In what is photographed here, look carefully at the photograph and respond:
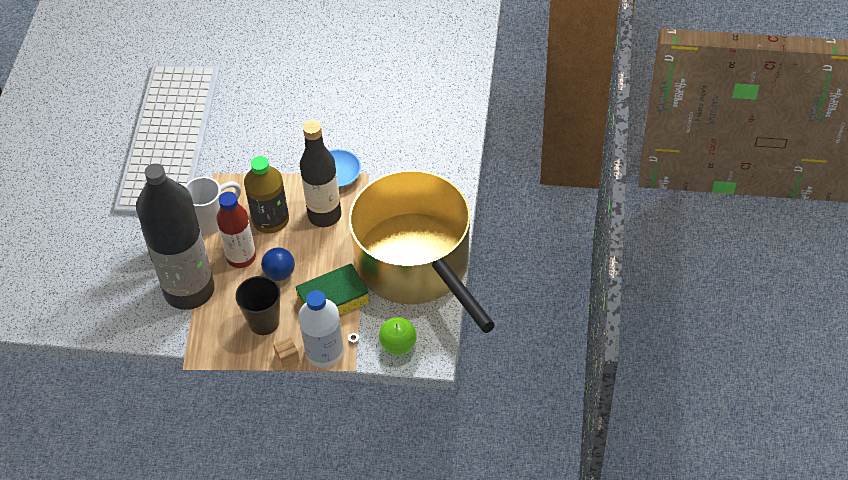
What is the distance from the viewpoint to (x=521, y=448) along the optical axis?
302.5cm

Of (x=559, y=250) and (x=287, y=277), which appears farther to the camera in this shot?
(x=559, y=250)

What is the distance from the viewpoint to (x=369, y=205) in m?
2.344

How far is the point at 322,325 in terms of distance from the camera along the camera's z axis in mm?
2141

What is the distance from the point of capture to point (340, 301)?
2264 mm

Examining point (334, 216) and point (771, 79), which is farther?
point (771, 79)

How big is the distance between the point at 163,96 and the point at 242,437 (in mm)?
864

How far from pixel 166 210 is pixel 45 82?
672mm

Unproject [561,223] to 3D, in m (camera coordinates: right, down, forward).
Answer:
(0.341, -0.041, 3.398)

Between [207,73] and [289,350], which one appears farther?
[207,73]

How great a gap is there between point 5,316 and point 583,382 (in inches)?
53.35

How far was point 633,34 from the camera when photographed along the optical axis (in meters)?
3.785

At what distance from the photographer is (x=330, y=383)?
10.306 ft

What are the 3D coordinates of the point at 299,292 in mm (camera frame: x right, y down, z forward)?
(-207, 87, 2278)

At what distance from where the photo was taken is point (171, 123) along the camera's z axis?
8.333 feet

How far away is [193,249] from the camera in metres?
2.199

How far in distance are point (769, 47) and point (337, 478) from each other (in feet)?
4.403
